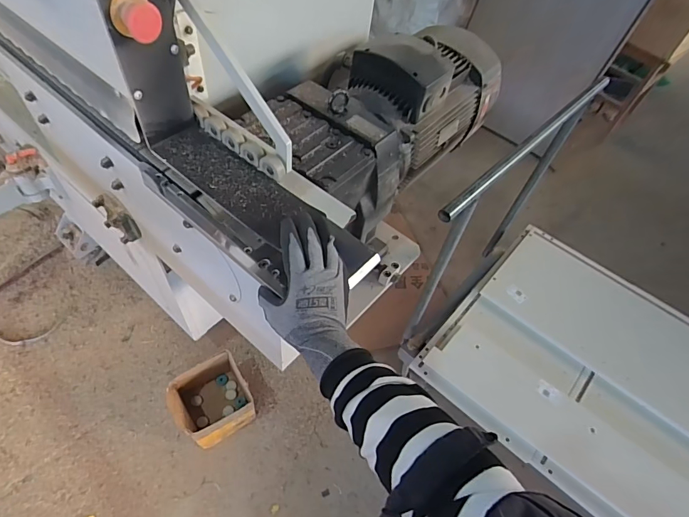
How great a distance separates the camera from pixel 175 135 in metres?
0.585

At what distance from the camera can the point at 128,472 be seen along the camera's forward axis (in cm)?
112.7

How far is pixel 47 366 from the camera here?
127.8 cm

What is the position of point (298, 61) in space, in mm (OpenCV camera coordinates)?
(-104, -434, 922)

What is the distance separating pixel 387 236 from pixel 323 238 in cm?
50.8

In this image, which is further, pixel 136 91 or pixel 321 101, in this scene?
pixel 321 101

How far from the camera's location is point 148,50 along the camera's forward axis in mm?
483

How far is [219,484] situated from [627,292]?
146.1 centimetres

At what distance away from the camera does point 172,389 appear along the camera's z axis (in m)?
1.138

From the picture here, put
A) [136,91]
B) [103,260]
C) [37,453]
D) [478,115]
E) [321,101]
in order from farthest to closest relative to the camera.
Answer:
[103,260] → [37,453] → [478,115] → [321,101] → [136,91]

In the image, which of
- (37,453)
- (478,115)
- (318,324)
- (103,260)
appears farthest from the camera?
(103,260)

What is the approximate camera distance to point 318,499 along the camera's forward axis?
3.774ft

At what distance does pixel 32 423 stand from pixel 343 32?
4.649 ft

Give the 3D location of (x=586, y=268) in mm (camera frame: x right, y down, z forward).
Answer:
(892, 40, 1582)

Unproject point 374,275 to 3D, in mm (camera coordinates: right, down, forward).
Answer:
(61, 37, 875)

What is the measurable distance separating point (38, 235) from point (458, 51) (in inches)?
64.46

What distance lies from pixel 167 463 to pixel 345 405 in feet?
3.475

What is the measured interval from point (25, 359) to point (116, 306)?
0.321m

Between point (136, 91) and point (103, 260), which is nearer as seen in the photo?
point (136, 91)

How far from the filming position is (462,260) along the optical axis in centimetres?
160.8

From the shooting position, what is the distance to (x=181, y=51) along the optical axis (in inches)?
20.69

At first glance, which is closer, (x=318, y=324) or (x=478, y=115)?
(x=318, y=324)

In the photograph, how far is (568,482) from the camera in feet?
3.139
